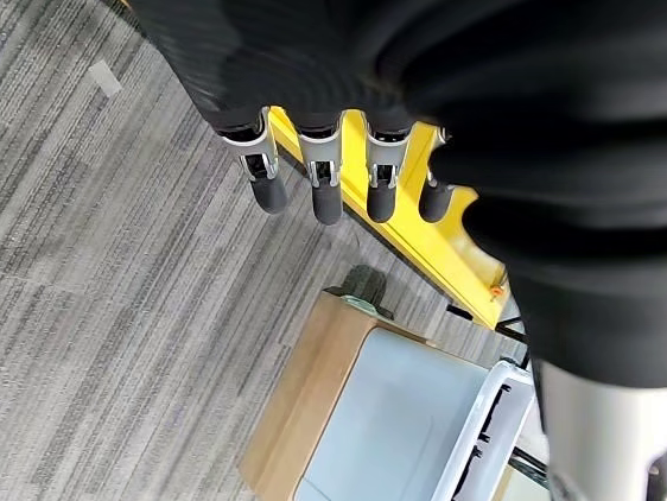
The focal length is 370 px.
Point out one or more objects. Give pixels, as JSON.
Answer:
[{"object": "box", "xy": [400, 442]}]

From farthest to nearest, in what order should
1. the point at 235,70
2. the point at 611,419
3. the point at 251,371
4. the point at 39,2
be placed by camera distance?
the point at 251,371 > the point at 39,2 > the point at 235,70 > the point at 611,419

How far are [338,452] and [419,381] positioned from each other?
19.5 cm

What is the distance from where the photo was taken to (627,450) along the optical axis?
0.057 m

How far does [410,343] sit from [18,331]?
580 mm

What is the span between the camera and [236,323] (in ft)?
2.303

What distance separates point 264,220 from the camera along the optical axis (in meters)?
0.704

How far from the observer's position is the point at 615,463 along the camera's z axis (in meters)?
0.059

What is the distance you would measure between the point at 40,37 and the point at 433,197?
560 millimetres

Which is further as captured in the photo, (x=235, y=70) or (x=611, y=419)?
(x=235, y=70)

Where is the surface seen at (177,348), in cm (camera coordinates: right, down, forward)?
(-27.1, 17.2, 64.7)

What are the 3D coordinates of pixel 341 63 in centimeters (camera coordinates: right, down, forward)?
(0.2, -3.4, 7.1)

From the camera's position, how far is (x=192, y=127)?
1.961 ft

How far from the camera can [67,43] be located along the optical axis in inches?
19.64

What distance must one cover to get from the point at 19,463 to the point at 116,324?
238 millimetres

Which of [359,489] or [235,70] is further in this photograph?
[359,489]

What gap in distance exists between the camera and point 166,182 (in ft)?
1.948

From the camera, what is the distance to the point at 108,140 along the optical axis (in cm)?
54.2
